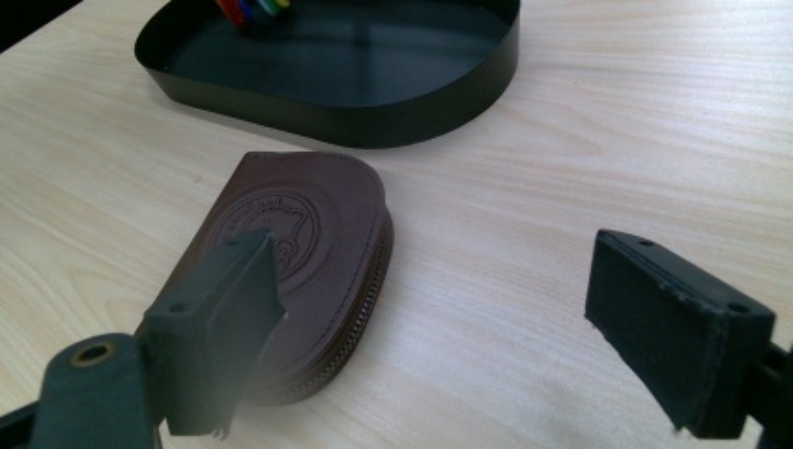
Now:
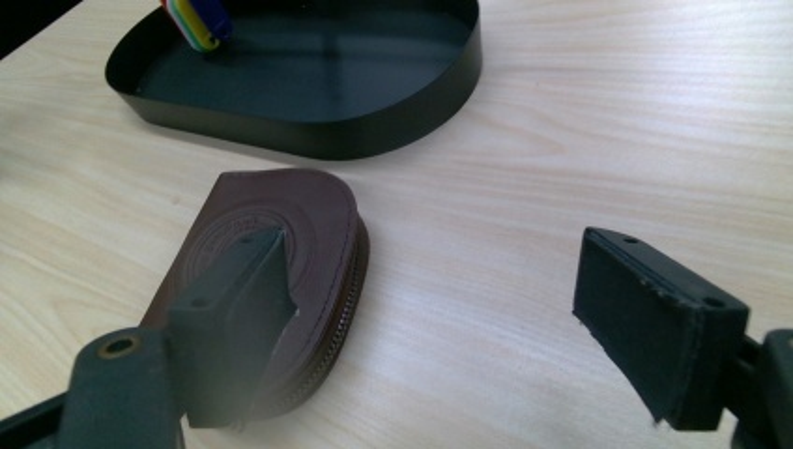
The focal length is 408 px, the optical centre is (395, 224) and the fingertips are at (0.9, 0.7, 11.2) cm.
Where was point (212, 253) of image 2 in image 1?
[234, 232]
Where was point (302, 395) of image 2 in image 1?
[312, 387]
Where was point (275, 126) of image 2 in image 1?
[303, 110]
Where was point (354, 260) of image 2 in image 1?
[379, 249]
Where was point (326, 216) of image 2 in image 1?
[352, 202]
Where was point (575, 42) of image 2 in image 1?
[615, 42]
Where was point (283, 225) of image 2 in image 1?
[307, 209]
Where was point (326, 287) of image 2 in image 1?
[349, 274]
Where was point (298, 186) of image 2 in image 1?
[325, 170]
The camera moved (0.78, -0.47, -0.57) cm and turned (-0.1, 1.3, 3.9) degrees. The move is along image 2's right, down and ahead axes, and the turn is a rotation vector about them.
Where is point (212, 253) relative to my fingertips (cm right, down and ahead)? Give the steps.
Same point in image 1: (234, 232)
Lens distortion: small, but the point shifts too little to triangulate reliably
Depth ≈ 17.8 cm
Right of the camera = (x - centre x) * depth / focal length = (212 - 395) * 17.8 / 408 = -8.0 cm
Down from the camera = (y - centre y) * depth / focal length = (253 - 224) * 17.8 / 408 = 1.3 cm
Offset = (right, down, depth) - fingertips = (-8.0, 1.3, 17.8) - (0.9, 0.7, 11.2) = (-8.9, 0.6, 6.6) cm
Between the fingers? no
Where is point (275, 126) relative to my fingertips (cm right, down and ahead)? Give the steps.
Same point in image 1: (303, 110)
Lens distortion: small
With the camera's turn undone = (303, 110) rotated by (0.1, -1.3, -3.9) degrees = (286, 115)
Shift in x = 286 - 275 = 11 px
Pixels from centre = 286 - 395 = -109 px
Depth = (focal length * move right - pixels from centre * move ahead) / shift = (408 * 0.78 - (-109) * (-0.57)) / 11 = (318.24 - 62.13) / 11 = 256.11 / 11 = 23.3 cm
Right of the camera = (x - centre x) * depth / focal length = (275 - 395) * 23.3 / 408 = -6.9 cm
Down from the camera = (y - centre y) * depth / focal length = (126 - 224) * 23.3 / 408 = -5.6 cm
Offset = (right, down, depth) - fingertips = (-6.9, -5.6, 23.3) - (0.9, 0.7, 11.2) = (-7.8, -6.3, 12.1) cm
Between the fingers? no
